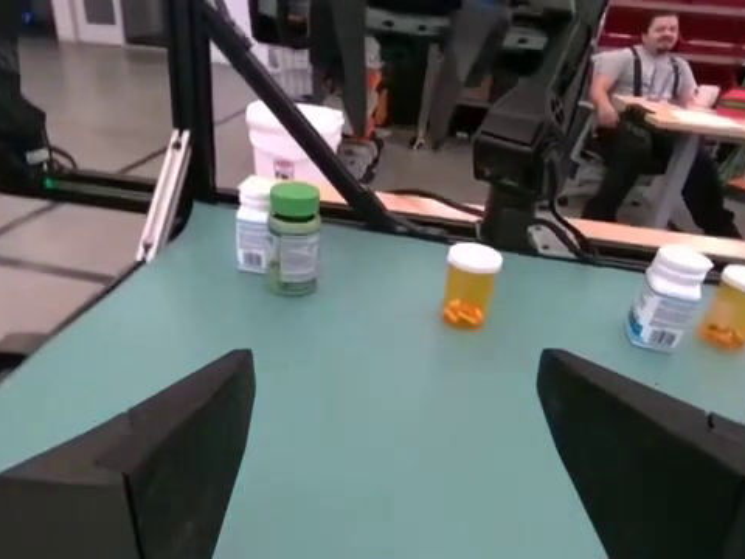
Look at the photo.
in the frame, does the green cap at column 294, row 196 sit left or right of the small white-labelled bottle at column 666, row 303?
Answer:
left
In screen terms, is the green cap at column 294, row 196 up or down from the small white-labelled bottle?
Answer:
up
